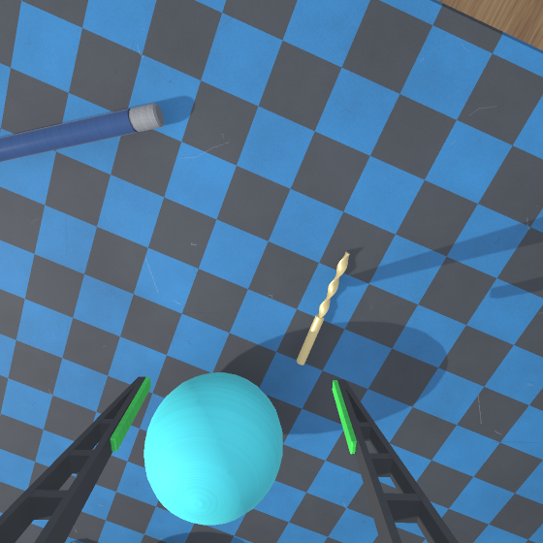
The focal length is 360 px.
The depth at the spot at <195, 301> is 20 centimeters.
The estimated depth of the pen at <81, 132> from the camera is 17 centimeters.
From the lens, the ball at <213, 448> is about 16 centimeters away.
The camera is separated from the spot at <70, 259> by 20 centimeters.
The spot at <72, 202> lies at roughly 19 centimeters from the camera.
